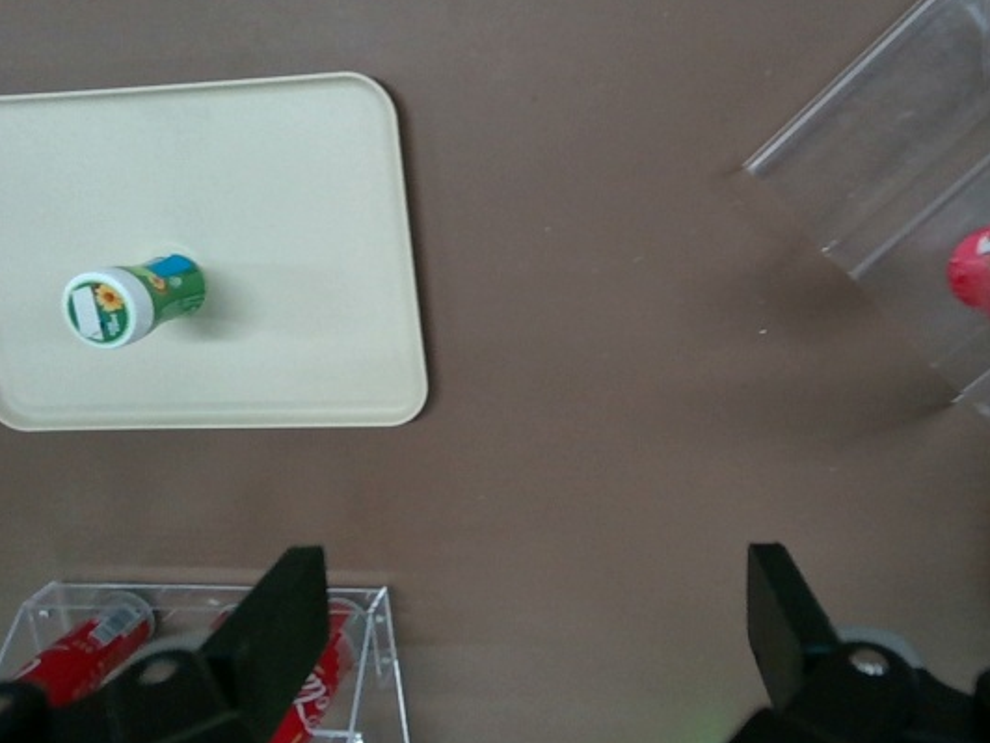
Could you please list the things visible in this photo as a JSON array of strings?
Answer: ["pale cream tray", "green container with a white lid", "clear plastic bin with red cans", "clear plastic holder", "red round-ended object", "black gripper fingers", "brown tabletop"]
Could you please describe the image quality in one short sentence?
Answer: The image is somewhat soft and dimly lit, but the main objects are still clear.
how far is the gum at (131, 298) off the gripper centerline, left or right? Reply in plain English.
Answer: The horizontal offset in the image from the tool tip to the gum at (131, 298) is 29.7 cm to the left.
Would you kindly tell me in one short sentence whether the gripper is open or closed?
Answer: The gripper is open, with its two fingers spread apart.
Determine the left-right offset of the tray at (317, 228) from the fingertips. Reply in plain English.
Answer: Lining my fingers up with the tray at (317, 228) takes a sideways move of 19.4 cm to the left.
